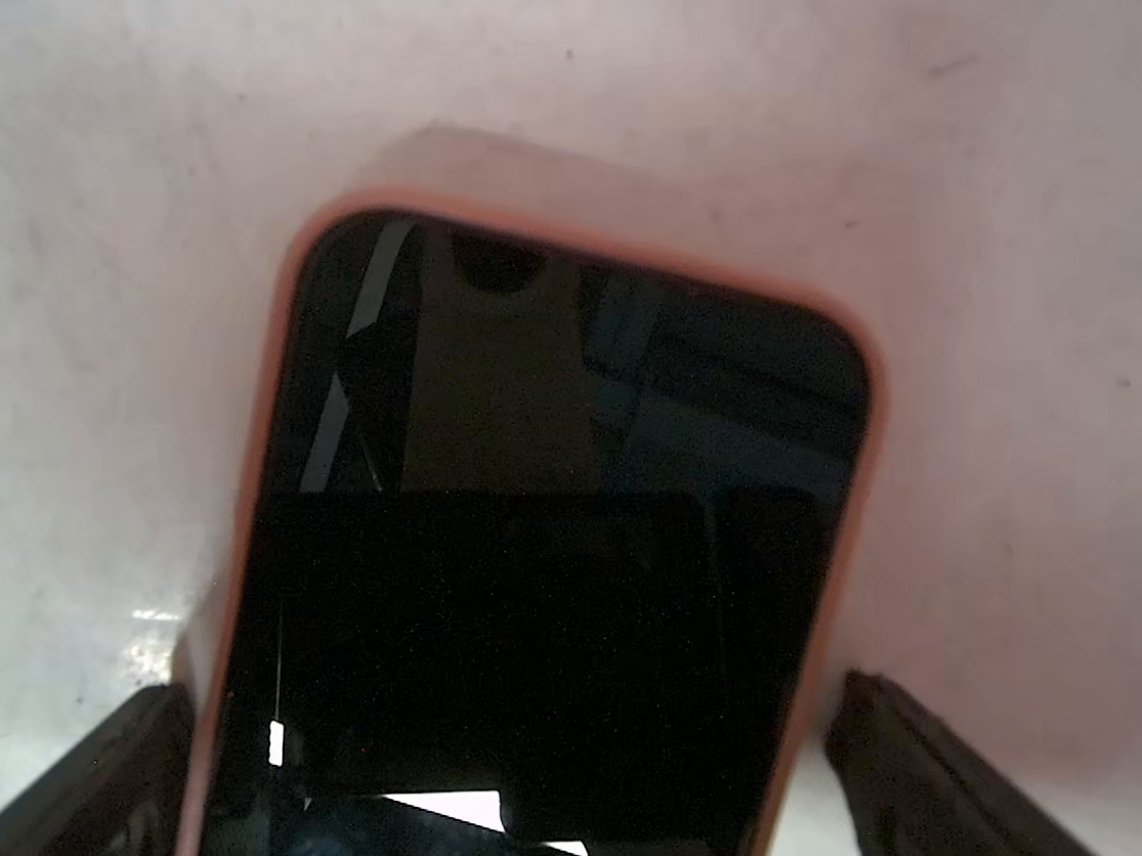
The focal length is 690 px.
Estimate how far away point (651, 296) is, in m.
0.088
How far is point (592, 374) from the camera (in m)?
0.089
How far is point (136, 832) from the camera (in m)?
0.084
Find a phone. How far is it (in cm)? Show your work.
Position in the image: (562, 438)
Edges: (232, 565), (816, 676)
Apparent span = √((816 − 232)² + (676 − 565)²) = 594 px
Physical span ≈ 8.0 cm
Depth = focal length × physical span / apparent span = 690 × 8.0 / 594 = 9.3 cm
